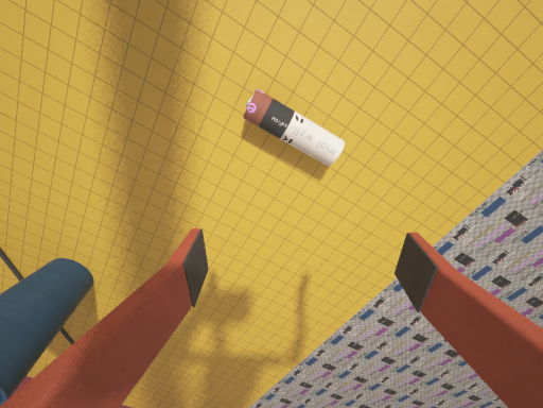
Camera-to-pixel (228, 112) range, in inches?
I'd estimate 6.9 inches.
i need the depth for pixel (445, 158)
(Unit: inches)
That's 7.3 inches.
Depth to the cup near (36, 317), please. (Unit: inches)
Close to 7.7 inches.
